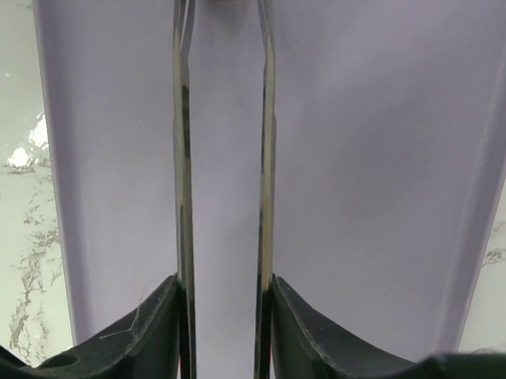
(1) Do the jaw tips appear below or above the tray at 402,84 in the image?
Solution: Below
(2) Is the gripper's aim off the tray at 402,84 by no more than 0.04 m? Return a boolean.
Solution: False
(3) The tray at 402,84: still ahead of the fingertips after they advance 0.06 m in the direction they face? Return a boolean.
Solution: True
